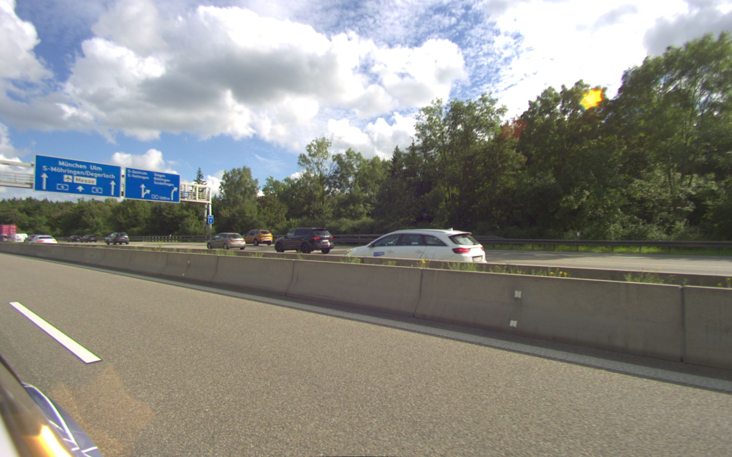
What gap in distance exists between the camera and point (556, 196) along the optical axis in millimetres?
28048

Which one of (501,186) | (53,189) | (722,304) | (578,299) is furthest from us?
(53,189)

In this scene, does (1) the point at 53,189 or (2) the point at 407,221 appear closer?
(2) the point at 407,221

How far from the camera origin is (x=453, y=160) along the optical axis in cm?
4566

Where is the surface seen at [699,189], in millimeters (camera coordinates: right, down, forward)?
(25306, -2704, 28404)

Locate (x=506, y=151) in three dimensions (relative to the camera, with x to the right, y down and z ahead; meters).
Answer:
(14.64, -7.42, 38.21)

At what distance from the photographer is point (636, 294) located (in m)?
4.60

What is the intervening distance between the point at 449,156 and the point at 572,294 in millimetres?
35028

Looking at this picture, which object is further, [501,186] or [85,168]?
[85,168]

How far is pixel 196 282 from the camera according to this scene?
452 inches

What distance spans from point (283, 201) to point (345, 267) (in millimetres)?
71005

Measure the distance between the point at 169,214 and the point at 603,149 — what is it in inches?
2831

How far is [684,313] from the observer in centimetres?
431

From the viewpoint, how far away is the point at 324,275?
8.14 m

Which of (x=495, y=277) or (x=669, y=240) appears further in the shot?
(x=669, y=240)

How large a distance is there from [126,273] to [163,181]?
149 ft

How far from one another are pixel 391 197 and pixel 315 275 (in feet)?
106

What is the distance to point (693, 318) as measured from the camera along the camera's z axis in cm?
423

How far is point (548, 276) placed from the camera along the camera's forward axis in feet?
18.7

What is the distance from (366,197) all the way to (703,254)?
34.5 m

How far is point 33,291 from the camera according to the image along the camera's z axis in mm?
10235

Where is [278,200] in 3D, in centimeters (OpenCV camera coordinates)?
(-1680, -546, 7830)

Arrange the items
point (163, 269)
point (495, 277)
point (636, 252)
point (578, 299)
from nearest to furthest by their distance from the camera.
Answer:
point (578, 299) < point (495, 277) < point (163, 269) < point (636, 252)
